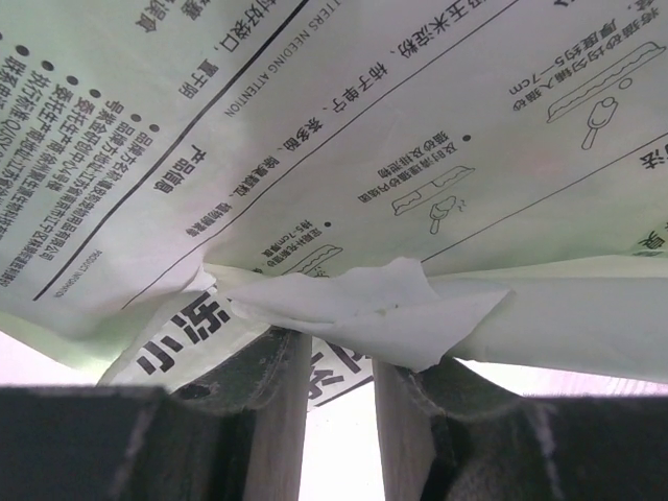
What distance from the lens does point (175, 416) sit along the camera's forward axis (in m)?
0.04

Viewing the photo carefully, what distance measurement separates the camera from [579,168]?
112mm

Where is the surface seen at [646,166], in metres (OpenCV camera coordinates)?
(0.078, -0.021, 0.108)

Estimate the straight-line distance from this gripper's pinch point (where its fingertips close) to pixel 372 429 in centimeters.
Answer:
7.5

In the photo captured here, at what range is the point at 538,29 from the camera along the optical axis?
95mm

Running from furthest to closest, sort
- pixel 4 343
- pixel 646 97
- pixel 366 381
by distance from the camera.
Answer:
pixel 4 343
pixel 366 381
pixel 646 97

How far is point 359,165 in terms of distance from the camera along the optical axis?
0.12m

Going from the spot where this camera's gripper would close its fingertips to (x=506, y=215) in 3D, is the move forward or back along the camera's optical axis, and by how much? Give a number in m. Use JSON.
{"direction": "back", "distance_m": 0.026}

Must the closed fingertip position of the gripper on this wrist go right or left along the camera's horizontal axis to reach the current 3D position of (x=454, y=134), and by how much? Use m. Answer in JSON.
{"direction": "right", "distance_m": 0.027}

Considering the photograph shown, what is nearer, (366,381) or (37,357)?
(366,381)

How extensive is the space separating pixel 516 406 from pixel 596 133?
0.10 metres

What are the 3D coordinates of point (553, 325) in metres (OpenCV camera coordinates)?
(0.053, 0.018, 0.107)

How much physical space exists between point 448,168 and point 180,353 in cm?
10.9

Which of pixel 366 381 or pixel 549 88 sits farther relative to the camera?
pixel 366 381

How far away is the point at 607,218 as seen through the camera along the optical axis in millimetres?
118

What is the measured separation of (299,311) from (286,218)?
29 millimetres

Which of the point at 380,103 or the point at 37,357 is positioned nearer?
the point at 380,103

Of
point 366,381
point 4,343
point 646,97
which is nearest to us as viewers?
point 646,97

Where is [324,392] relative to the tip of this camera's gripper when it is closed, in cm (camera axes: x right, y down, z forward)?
(-0.7, 4.1, 3.3)

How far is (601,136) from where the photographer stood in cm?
10.7

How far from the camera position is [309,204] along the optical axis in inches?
5.10

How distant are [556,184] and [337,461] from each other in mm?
163

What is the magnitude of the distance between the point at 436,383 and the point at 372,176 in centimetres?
6.2

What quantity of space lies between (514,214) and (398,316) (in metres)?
0.04

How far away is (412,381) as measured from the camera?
3.10 inches

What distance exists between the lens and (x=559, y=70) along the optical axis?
3.92 inches

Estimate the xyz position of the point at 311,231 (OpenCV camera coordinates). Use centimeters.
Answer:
(-0.7, -0.6, 13.5)
